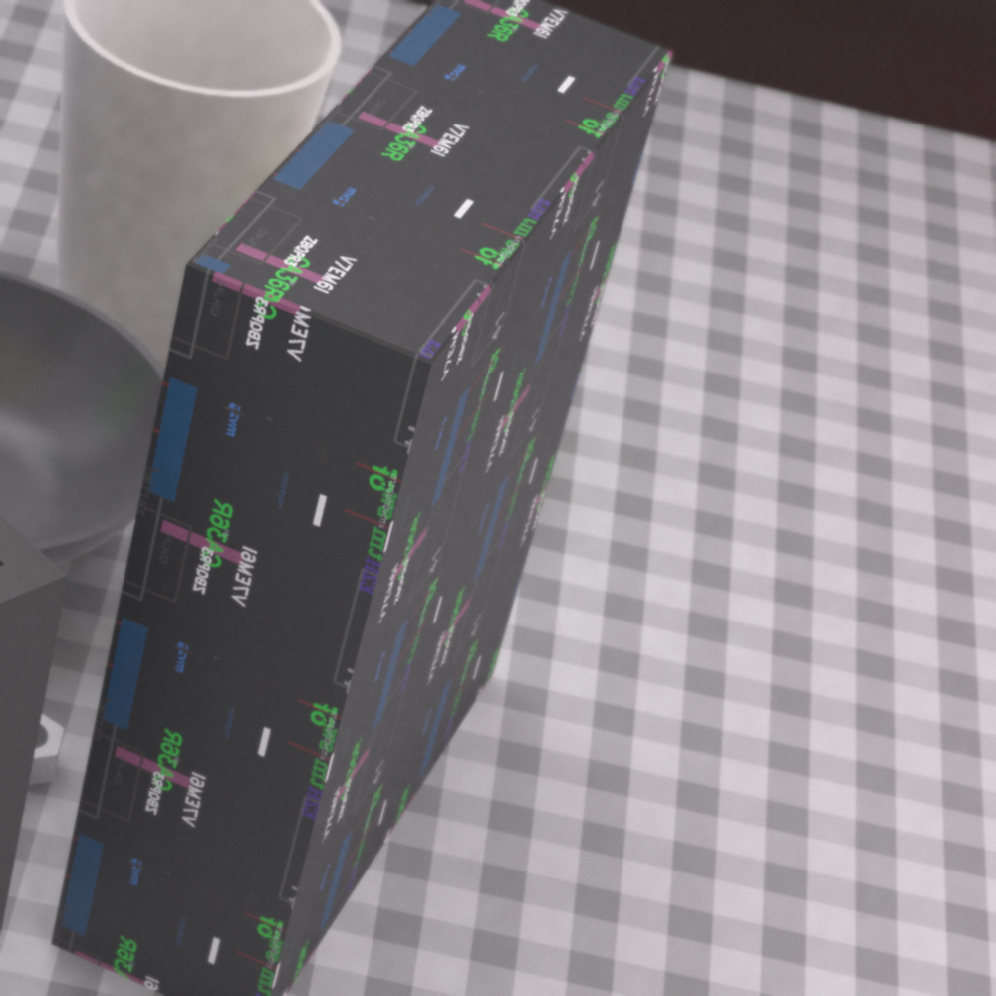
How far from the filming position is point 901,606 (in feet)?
3.567

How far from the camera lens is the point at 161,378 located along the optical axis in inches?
40.57

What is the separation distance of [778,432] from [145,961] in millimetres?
357

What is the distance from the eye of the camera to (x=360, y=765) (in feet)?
2.827

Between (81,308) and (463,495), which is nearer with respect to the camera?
(463,495)

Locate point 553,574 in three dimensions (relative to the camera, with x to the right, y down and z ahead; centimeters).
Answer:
(1.7, 2.4, 106.0)

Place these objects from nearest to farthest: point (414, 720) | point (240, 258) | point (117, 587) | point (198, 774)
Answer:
point (240, 258) < point (198, 774) < point (414, 720) < point (117, 587)

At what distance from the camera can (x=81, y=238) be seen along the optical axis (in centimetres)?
108.3

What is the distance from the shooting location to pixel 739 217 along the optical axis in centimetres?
125.4

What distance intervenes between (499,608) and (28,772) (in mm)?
230

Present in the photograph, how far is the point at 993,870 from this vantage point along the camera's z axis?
0.995m

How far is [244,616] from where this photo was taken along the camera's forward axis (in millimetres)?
807

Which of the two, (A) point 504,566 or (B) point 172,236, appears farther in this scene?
(B) point 172,236

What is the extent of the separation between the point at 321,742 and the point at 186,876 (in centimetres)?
6.4

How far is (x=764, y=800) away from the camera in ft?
3.272

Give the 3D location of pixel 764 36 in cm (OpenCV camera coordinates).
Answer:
(11.2, -19.4, 143.7)

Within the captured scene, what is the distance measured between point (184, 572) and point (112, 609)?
0.651ft
